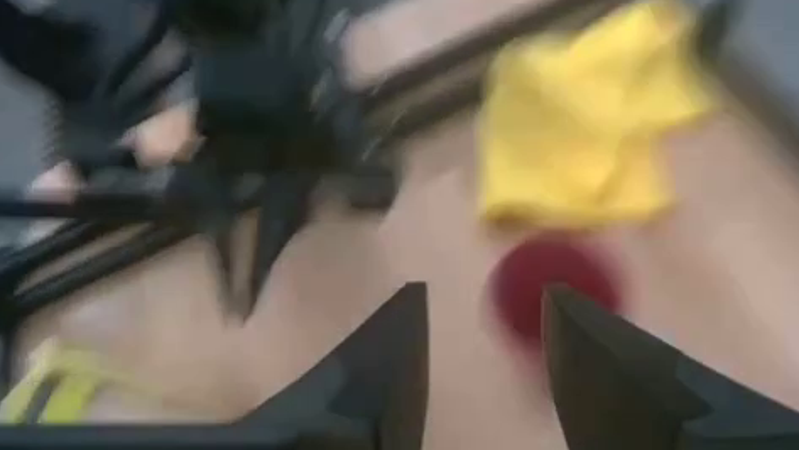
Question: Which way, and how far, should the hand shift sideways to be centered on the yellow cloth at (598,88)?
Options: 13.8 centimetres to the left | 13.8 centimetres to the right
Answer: 13.8 centimetres to the right

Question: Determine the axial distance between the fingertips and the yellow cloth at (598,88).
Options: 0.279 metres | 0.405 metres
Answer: 0.405 metres

